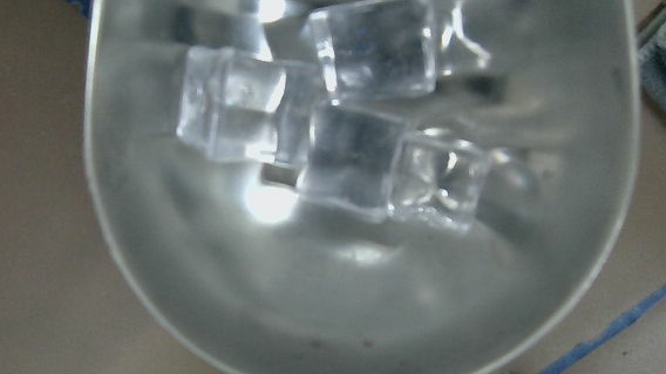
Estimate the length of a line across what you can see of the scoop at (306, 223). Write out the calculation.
Real size ≈ 13.0 cm
Edge pixels: (101, 223), (622, 223)
Size in the image = 622 - 101 = 521 px
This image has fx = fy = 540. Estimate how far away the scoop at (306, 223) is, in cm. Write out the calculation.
Depth = focal length * real size / size in the image = 540 * 13.0 / 521 = 13.5 cm
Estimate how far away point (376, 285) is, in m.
0.136
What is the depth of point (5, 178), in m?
0.278
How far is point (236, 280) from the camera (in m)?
0.129
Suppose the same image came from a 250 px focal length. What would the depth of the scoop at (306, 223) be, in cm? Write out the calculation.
Depth = focal length * real size / size in the image = 250 * 13.0 / 521 = 6.2 cm
